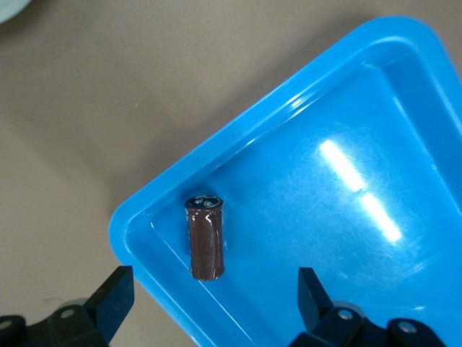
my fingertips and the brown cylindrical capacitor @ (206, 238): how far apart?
About 4.8 cm.
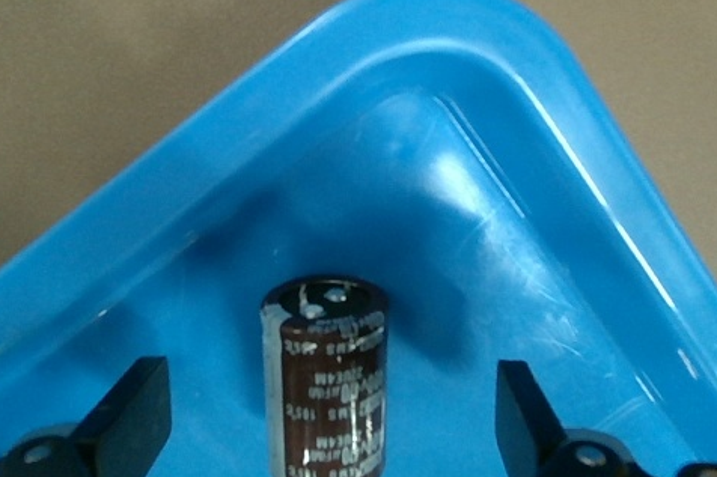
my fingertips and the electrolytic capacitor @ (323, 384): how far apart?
About 4.0 cm.
